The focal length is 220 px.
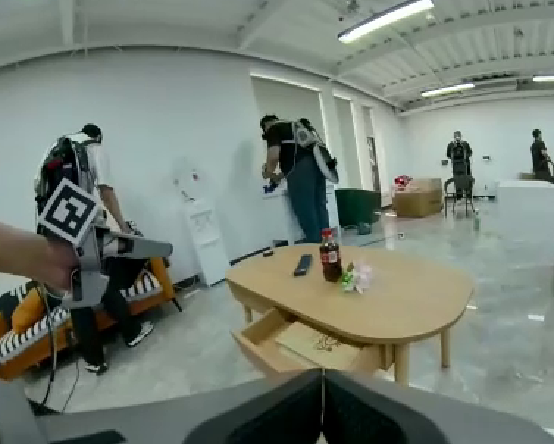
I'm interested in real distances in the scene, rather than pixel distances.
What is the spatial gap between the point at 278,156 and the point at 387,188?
368.8cm

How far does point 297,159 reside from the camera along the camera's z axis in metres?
2.304

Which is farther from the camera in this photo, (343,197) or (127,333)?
(343,197)

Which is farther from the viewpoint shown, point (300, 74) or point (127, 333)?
point (300, 74)

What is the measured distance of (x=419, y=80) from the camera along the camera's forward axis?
3939 millimetres

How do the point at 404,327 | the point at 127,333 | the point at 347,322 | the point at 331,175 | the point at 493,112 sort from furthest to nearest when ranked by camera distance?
the point at 493,112, the point at 331,175, the point at 127,333, the point at 347,322, the point at 404,327

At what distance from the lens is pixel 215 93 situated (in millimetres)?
2729

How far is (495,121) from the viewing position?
334.5 centimetres

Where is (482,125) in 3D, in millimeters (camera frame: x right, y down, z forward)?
(4375, -2434, 3602)

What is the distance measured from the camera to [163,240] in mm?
2370

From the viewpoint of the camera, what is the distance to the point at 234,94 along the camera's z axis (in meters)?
2.882

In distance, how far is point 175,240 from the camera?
8.007 feet

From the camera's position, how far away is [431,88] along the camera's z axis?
13.559 feet

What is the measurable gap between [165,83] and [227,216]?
1.720 metres

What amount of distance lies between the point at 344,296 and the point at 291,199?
193.8cm

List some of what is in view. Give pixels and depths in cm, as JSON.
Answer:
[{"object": "open drawer", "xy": [300, 343], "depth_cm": 49.0}]

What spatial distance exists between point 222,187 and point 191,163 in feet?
1.790

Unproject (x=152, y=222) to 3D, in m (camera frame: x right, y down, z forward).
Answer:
(-1.314, -0.025, 2.311)
